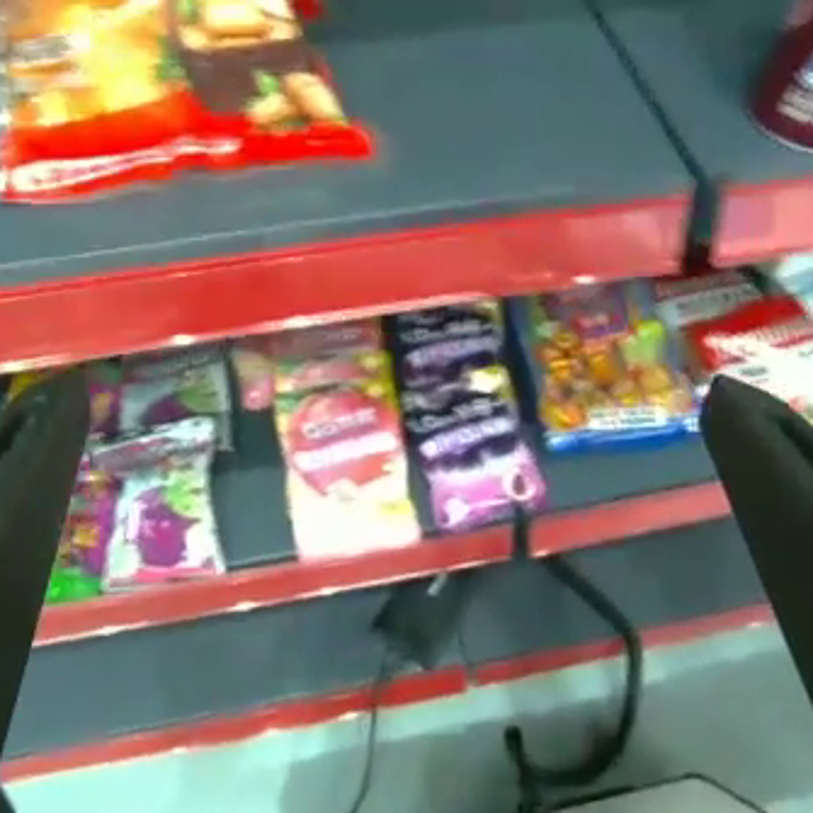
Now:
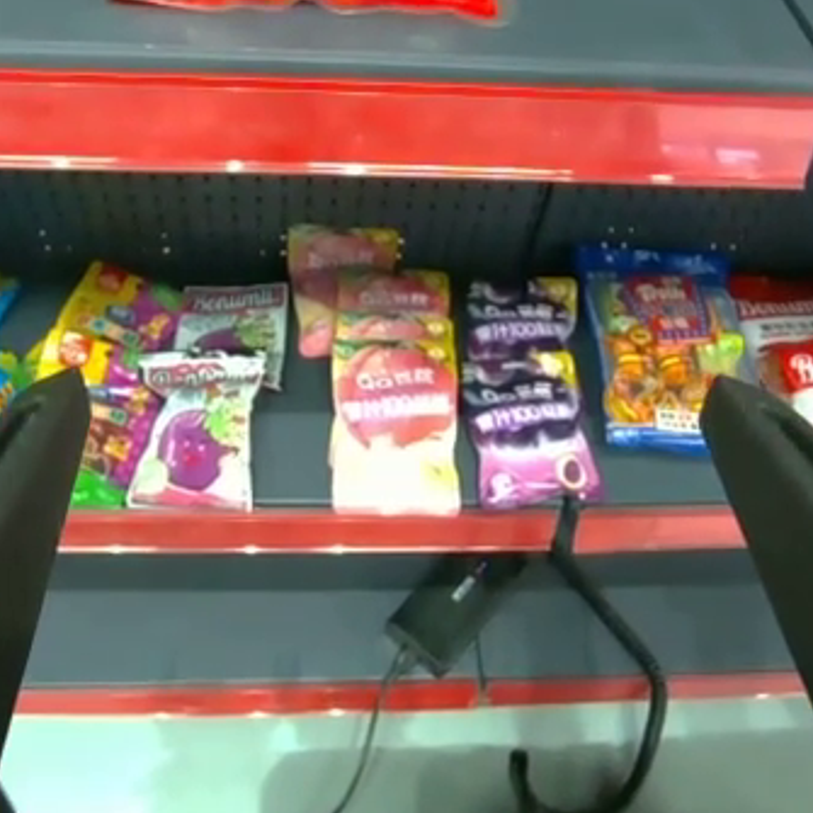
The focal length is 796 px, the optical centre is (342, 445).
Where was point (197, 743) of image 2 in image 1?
[212, 771]
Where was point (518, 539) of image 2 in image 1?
[480, 554]
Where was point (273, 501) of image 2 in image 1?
[242, 561]
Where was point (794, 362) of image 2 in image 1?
[710, 341]
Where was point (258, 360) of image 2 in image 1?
[205, 427]
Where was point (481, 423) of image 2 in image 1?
[427, 450]
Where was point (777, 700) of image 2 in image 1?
[747, 630]
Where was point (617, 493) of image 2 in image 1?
[564, 497]
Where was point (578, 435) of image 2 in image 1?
[521, 447]
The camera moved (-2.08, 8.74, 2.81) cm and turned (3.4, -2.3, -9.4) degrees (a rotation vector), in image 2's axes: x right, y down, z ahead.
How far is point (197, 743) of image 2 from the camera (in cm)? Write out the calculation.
Same point in image 1: (212, 771)
Lens distortion: small
Corrected for the turn = (212, 771) rotated by (-3.4, 2.3, 9.4) degrees = (185, 801)
Parallax in y = 801 − 743 = 58 px
Pixels from centre = 801 − 445 = 356 px
Depth = (focal length × move down − pixels from centre × move ahead) ÷ parallax = (796 × 8.74 − 356 × 2.81) ÷ 58 = (6957.04 − 1000.36) ÷ 58 = 5956.68 ÷ 58 = 102.7 cm
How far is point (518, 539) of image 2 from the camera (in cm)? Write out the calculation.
Same point in image 1: (480, 554)
Lens distortion: small
Corrected for the turn = (480, 554) rotated by (-3.4, 2.3, 9.4) degrees = (491, 628)
Parallax in y = 628 − 539 = 89 px
Pixels from centre = 628 − 445 = 183 px
Depth = (focal length × move down − pixels from centre × move ahead) ÷ parallax = (796 × 8.74 − 183 × 2.81) ÷ 89 = (6957.04 − 514.23) ÷ 89 = 6442.81 ÷ 89 = 72.4 cm
